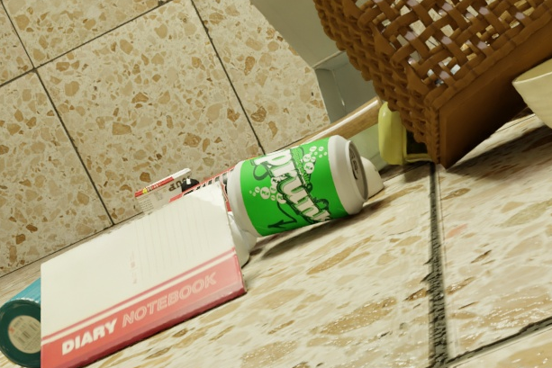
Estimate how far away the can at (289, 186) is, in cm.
90.4
